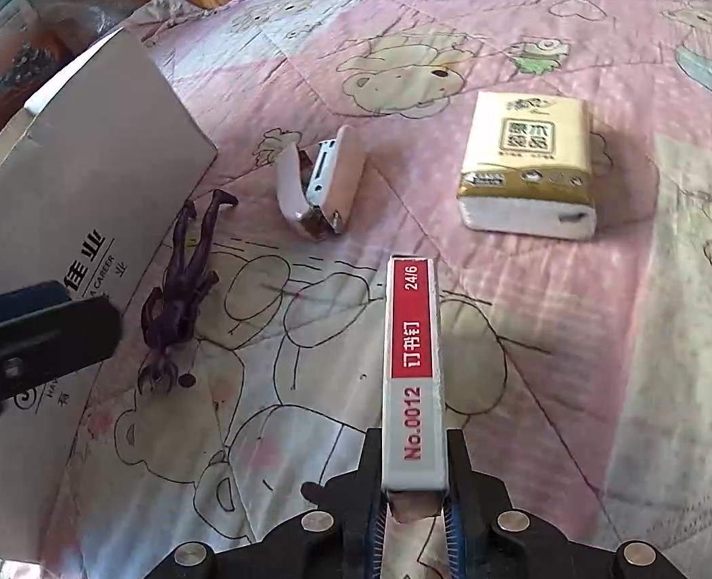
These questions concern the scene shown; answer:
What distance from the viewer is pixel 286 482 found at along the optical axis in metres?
0.14

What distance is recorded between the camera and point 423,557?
11.4cm

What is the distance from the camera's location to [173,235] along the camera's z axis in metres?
0.24

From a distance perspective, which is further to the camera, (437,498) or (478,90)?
(478,90)

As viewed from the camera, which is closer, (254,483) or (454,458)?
(454,458)

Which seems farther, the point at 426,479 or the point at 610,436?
the point at 610,436

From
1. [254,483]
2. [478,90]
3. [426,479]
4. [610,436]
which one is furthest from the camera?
[478,90]

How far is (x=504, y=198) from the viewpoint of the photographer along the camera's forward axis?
0.15 m

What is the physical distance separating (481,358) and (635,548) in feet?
0.30

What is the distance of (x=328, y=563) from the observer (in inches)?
2.70

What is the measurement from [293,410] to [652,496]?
0.14 meters

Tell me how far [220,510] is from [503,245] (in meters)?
0.16

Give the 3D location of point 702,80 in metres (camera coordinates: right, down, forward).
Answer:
(0.215, -0.147, 0.174)

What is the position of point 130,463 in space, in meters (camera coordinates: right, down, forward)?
(-0.116, 0.082, 0.173)

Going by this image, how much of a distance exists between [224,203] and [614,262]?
0.679 ft

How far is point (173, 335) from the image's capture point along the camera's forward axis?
0.637 feet

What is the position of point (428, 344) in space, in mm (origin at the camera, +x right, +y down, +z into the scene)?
(20, 15, 113)

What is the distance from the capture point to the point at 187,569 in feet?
0.20

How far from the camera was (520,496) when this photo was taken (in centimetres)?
11.3

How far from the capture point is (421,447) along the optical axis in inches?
3.81

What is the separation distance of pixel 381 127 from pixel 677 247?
0.17 metres

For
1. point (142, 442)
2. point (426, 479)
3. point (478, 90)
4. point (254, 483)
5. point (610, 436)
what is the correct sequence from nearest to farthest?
point (426, 479) < point (610, 436) < point (254, 483) < point (142, 442) < point (478, 90)

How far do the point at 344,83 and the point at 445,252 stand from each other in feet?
0.56
